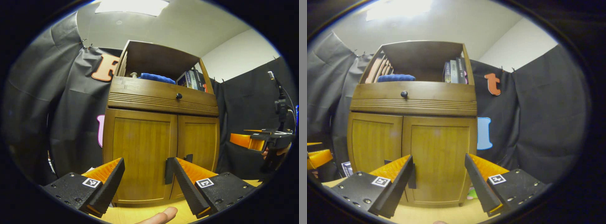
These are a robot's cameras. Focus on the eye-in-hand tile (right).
i need the depth for the spot at <483, 119>
Report lengths in millimetres. No need to be exact. Answer: 827 mm
i need the depth for the spot at <411, 149>
Report lengths in millimetres. No need to be exact. Answer: 300 mm
i need the depth for the wooden shoe cabinet at <412, 131>
Report lengths in millimetres. No need to be exact. Answer: 315 mm
i need the depth for the spot at <361, 143>
Report lengths in millimetres. No need to be exact. Answer: 235 mm
i need the depth for the spot at <381, 83>
Report lengths in millimetres. No need to be exact. Answer: 315 mm
i need the depth for the spot at <367, 104>
Report lengths in millimetres. No need to be exact. Answer: 272 mm
Is the spot at <431, 179> or is the spot at <370, 178> the farther one from the camera? Answer: the spot at <431, 179>
